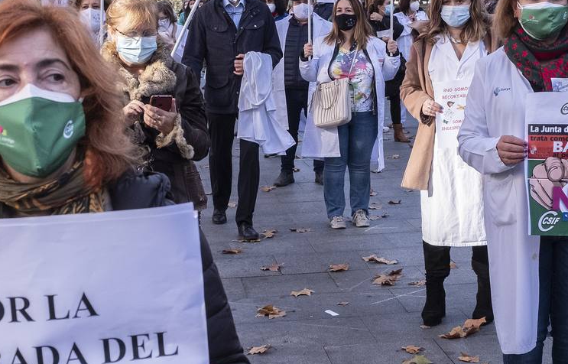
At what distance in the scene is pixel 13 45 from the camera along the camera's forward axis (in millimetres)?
2441

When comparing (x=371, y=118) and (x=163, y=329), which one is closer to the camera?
(x=163, y=329)

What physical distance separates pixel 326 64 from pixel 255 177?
4.23 feet

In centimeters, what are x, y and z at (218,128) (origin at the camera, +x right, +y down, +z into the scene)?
(-61, -50, 1061)

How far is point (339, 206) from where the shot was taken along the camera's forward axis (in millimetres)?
10206

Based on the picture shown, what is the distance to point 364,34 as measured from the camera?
34.3 feet

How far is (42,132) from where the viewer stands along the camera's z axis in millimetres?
2323

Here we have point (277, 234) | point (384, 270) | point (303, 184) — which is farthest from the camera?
point (303, 184)

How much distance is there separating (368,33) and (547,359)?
5.01 meters

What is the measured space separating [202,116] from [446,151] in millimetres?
1499

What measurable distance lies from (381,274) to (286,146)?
3.73 m

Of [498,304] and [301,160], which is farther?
[301,160]

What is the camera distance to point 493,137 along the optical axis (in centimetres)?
449

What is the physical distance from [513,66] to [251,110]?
22.0ft

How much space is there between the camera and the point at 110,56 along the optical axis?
19.7 feet

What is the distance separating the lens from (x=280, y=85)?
1151 cm

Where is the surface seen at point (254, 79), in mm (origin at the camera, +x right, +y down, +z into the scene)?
(-286, -1006, 11163)

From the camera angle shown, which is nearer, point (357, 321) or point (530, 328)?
point (530, 328)

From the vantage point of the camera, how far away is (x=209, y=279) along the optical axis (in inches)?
95.6

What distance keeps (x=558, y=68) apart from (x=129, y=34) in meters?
2.40

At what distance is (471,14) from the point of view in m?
6.75

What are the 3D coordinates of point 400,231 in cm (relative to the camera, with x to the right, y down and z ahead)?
(102, 43, 994)

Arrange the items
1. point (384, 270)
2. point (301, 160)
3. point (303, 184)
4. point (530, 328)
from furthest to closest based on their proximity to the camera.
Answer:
point (301, 160) > point (303, 184) > point (384, 270) > point (530, 328)
